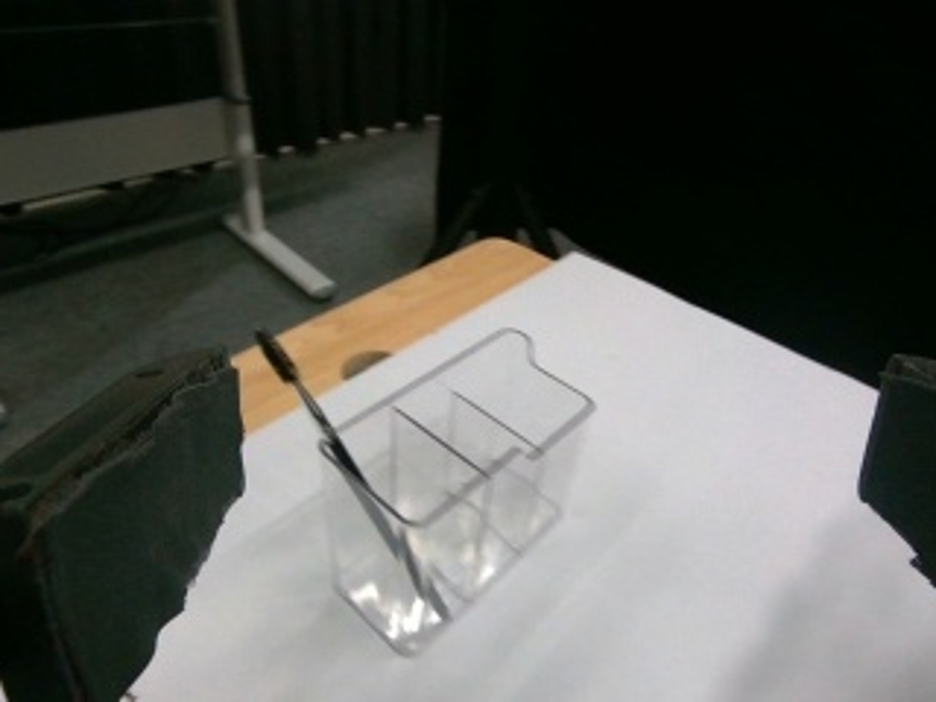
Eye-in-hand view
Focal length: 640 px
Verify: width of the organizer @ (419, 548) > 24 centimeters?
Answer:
no
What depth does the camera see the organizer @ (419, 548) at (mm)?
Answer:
The camera is 242 millimeters from the organizer @ (419, 548).
